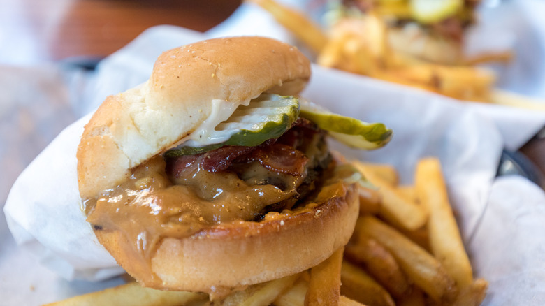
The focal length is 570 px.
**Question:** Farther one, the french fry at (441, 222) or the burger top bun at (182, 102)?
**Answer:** the french fry

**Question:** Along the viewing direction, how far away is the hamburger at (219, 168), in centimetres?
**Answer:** approx. 22 cm

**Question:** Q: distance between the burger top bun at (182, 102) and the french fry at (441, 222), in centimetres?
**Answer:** approx. 15 cm

